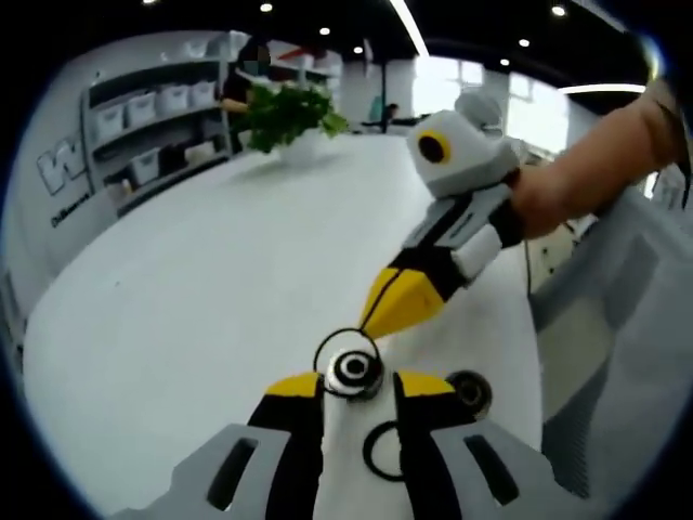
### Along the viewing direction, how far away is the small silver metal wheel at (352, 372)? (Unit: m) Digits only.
0.147

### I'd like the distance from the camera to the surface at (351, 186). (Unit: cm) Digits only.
49.7

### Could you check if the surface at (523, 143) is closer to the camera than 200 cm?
No.

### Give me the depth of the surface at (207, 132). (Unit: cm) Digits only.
198.5

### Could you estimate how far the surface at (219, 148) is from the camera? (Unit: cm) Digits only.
204.4

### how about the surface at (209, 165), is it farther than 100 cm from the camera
Yes.

